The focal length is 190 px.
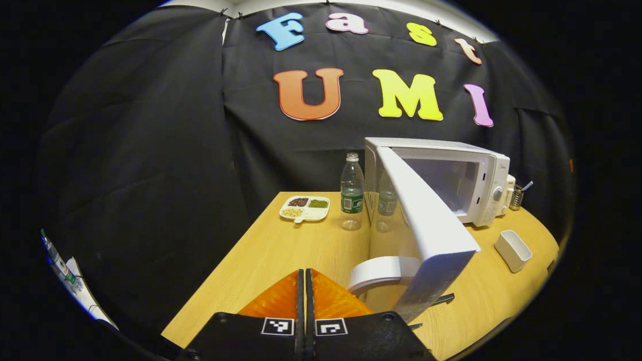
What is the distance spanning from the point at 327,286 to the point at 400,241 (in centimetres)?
6.3

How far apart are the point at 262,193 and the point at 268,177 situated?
0.09 meters

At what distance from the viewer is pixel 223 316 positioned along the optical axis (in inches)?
2.07

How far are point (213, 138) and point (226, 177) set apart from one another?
20.0cm

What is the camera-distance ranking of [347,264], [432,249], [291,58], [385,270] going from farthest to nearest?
[291,58], [347,264], [385,270], [432,249]

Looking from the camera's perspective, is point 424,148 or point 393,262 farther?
point 424,148

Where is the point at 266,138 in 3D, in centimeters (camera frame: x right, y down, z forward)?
(-22.6, -20.7, 73.0)

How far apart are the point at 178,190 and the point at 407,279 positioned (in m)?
0.72

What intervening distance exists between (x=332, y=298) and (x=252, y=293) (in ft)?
0.80

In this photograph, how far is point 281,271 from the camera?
0.997 feet

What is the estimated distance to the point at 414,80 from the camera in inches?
26.01

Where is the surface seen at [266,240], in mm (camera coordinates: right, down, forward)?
(-132, 165, 411)

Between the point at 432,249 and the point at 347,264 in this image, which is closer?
the point at 432,249

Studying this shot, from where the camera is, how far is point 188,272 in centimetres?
52.2

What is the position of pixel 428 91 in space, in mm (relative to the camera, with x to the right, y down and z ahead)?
(518, -492, 667)

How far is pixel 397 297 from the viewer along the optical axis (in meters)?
0.09

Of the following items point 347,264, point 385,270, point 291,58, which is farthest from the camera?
point 291,58

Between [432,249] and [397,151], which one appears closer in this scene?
[432,249]

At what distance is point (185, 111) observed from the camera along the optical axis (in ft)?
1.64

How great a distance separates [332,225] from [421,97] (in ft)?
2.52

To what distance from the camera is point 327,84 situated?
2.237ft

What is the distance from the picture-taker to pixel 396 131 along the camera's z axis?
0.73 metres

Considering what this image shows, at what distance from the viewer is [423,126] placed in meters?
0.71
